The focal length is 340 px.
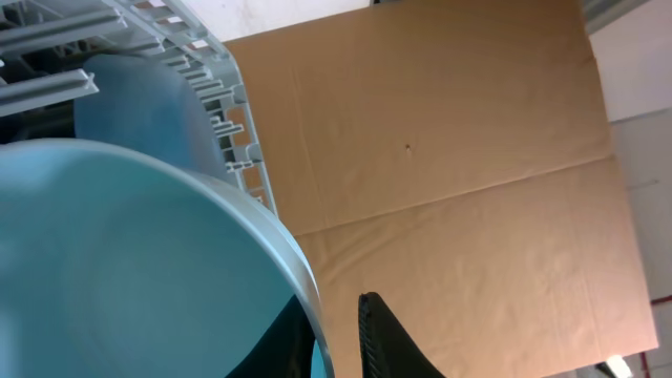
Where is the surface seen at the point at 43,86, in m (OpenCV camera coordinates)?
(-0.151, -0.053, 0.172)

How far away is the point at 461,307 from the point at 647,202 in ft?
7.242

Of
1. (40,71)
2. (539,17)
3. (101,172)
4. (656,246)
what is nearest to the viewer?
(101,172)

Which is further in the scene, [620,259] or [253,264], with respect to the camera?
[620,259]

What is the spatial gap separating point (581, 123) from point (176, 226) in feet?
2.576

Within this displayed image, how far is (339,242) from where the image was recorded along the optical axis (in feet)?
2.283

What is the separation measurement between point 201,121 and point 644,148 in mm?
2711

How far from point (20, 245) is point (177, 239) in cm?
4.9

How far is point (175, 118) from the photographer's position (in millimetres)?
238

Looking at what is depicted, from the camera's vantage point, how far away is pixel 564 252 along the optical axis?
68.8 cm

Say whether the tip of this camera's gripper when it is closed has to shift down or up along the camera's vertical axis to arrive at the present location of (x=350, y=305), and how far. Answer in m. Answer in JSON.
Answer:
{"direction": "down", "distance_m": 0.204}

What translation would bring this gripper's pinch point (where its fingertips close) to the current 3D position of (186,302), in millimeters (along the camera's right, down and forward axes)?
(-58, 10, 36)

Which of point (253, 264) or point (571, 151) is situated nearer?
point (253, 264)

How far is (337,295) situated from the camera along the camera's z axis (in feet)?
2.296

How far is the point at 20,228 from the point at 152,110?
12.7 cm

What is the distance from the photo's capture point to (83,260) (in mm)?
126

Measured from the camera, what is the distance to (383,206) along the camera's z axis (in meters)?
0.691

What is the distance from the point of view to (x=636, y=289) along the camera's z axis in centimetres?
68.6

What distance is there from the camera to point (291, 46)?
67.7cm

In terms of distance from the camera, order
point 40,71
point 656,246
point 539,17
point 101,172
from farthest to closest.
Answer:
point 656,246 > point 539,17 > point 40,71 > point 101,172

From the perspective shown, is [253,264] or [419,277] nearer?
[253,264]

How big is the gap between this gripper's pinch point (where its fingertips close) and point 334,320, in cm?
65.1

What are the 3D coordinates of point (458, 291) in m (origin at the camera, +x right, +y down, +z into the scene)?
(0.245, 0.209, 0.695)

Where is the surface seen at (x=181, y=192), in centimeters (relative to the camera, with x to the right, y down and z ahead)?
(-5.6, 0.1, 12.1)

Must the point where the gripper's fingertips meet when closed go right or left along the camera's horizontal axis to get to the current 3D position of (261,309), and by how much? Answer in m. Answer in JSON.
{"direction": "left", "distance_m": 0.028}

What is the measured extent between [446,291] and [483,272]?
0.084 metres

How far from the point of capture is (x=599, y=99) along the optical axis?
66.9 centimetres
